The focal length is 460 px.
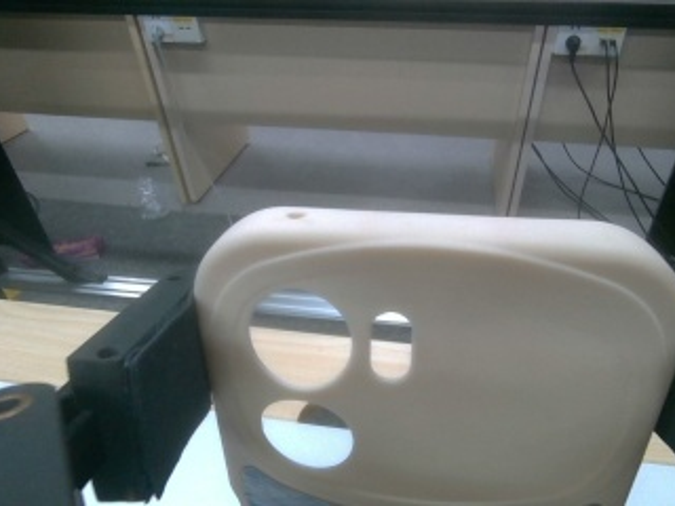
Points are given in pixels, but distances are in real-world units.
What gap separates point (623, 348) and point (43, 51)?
6.268ft

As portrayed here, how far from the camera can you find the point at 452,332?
7.3 cm

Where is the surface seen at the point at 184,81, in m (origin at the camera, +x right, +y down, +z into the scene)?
(-0.494, -0.560, 1.528)

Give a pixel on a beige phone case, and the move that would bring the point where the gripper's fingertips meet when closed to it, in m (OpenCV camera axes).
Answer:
(439, 357), offset (0.000, 0.011, -0.037)

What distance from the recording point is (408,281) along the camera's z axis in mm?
72

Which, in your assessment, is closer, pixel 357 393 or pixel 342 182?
pixel 357 393

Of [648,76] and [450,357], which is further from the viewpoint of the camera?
[648,76]

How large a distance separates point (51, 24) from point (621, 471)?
1848 mm

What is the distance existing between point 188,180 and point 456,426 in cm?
181.2

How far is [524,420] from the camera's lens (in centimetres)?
7.6

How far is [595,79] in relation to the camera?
1217mm

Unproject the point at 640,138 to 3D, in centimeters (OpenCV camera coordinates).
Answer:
(89.7, -34.1, 128.8)

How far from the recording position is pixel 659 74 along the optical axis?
46.20 inches

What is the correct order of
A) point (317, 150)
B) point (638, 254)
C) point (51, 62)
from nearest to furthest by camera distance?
point (638, 254)
point (51, 62)
point (317, 150)

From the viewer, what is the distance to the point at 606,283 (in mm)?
66

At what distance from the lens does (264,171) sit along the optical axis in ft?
6.548

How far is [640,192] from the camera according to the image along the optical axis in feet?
4.884

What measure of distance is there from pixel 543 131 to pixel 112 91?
4.638 ft
